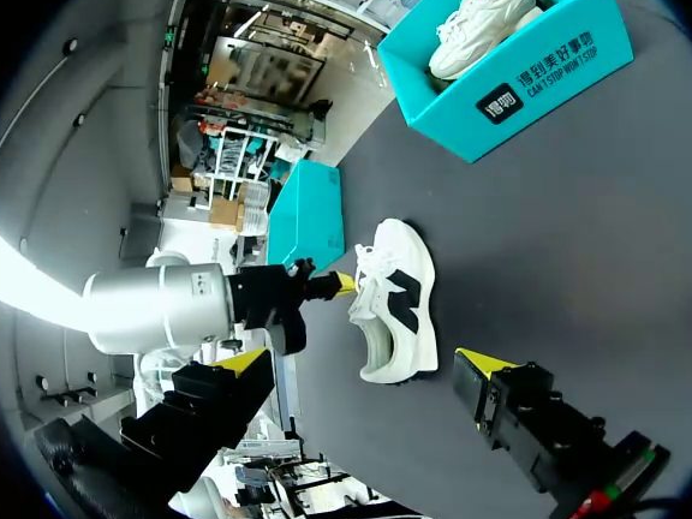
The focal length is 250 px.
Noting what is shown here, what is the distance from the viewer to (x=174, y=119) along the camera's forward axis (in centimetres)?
313.7

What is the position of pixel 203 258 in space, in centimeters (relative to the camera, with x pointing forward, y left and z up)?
(428.9, 272.8, 1.5)

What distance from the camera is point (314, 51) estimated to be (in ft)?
12.641

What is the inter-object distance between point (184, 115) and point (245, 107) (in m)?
0.856

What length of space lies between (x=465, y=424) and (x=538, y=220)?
1.045 feet

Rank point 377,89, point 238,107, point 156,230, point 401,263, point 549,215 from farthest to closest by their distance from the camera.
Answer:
point 156,230 > point 238,107 > point 377,89 > point 401,263 > point 549,215

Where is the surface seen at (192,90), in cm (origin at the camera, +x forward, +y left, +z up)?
(245.3, 219.3, 233.7)

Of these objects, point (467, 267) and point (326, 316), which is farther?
point (326, 316)

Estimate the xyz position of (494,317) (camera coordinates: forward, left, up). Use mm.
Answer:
(296, -202, -80)

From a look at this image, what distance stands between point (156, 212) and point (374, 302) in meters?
5.576

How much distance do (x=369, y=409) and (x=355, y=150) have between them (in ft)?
2.305

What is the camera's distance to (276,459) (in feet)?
5.797

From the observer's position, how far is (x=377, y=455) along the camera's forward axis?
0.461 m

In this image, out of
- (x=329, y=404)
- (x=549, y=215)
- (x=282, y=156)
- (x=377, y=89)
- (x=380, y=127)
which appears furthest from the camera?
(x=282, y=156)

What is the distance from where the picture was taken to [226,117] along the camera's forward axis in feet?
8.627

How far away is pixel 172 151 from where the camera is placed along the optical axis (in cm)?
375.2

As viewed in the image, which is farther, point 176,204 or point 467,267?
point 176,204

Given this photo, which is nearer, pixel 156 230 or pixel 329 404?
pixel 329 404

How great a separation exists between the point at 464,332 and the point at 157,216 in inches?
222.03

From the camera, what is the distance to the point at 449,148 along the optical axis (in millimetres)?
322

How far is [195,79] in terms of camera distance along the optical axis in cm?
304.6

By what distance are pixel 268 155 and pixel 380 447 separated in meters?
3.976

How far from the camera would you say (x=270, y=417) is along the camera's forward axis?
1420 millimetres
